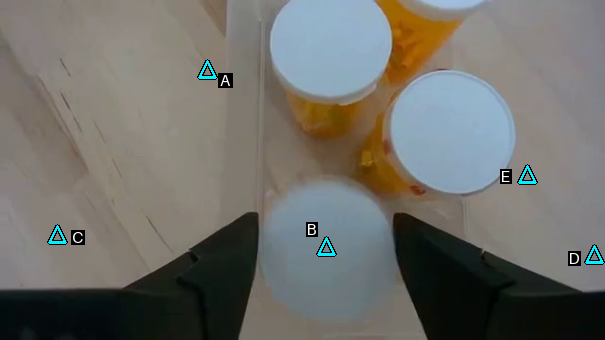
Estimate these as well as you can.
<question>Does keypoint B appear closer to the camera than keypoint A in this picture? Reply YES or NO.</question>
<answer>YES</answer>
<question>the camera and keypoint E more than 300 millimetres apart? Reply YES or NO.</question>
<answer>NO</answer>
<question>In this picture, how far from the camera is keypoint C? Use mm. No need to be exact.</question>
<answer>approx. 173 millimetres</answer>
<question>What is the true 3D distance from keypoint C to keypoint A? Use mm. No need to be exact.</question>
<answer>approx. 129 millimetres</answer>
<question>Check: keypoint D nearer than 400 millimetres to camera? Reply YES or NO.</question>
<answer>YES</answer>
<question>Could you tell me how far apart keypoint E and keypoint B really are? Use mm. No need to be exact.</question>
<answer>approx. 154 millimetres</answer>
